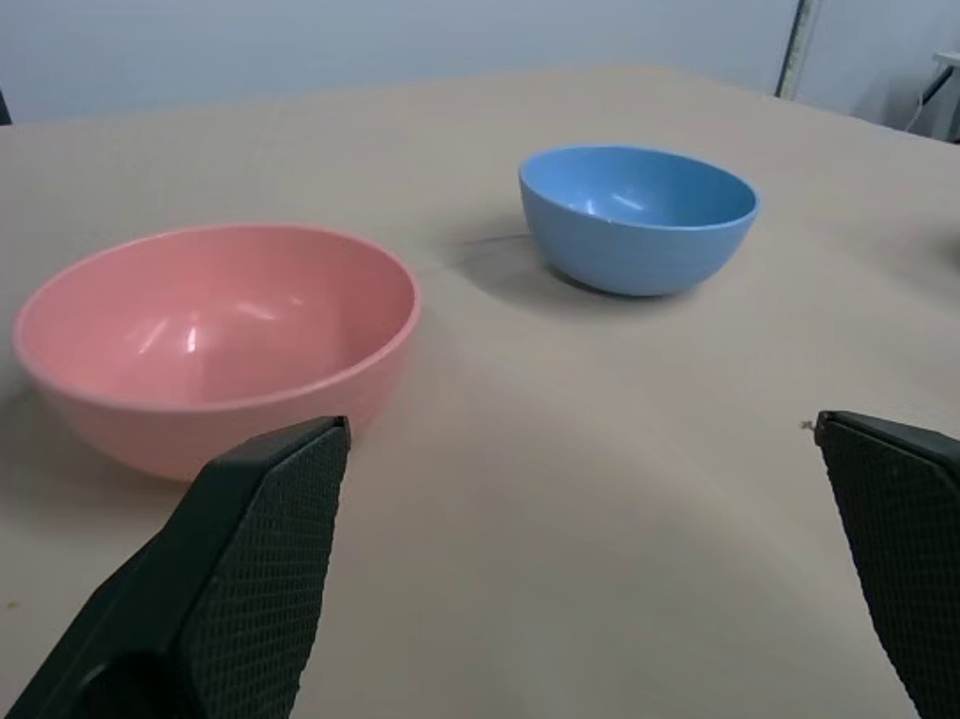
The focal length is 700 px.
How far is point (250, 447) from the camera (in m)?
0.085
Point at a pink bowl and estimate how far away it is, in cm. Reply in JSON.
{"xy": [216, 342], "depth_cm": 29.0}
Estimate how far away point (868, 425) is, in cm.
9.1
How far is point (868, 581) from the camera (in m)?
0.090
